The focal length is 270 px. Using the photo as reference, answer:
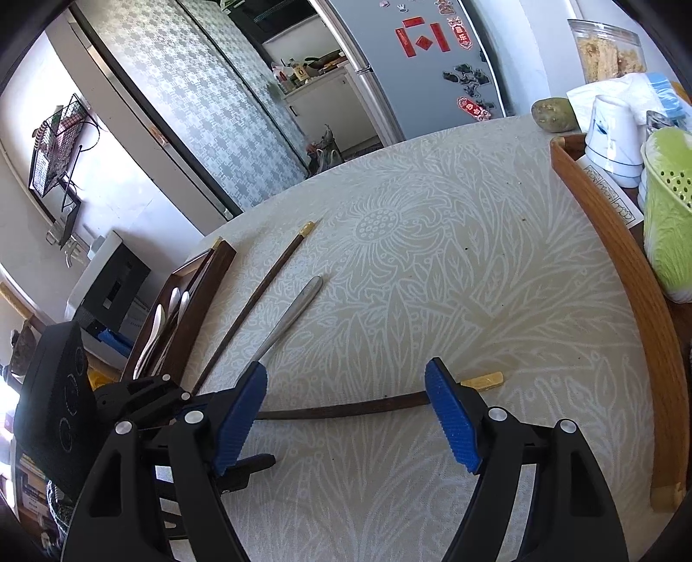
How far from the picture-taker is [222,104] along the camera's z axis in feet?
3.344

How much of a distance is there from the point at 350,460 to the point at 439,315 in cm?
10.0

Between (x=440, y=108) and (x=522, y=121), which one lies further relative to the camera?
(x=440, y=108)

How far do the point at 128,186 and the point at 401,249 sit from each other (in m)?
0.907

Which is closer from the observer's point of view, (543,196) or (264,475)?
(264,475)

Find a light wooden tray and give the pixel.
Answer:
(627,277)

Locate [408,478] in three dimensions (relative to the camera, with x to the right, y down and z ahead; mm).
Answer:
(31, 93, 105)

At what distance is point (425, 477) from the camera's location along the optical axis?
10.2 cm

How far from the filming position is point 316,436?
0.471ft

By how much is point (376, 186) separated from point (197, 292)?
25.8 centimetres

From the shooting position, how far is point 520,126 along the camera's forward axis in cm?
23.7

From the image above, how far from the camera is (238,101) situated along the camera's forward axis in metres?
1.163

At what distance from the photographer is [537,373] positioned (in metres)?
0.104

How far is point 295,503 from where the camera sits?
0.119 meters

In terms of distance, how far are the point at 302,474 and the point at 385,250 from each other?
0.584ft

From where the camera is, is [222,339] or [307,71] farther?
[307,71]

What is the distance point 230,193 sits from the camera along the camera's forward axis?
99.8 cm

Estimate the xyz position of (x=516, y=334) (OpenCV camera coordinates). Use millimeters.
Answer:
(93, 23, 122)
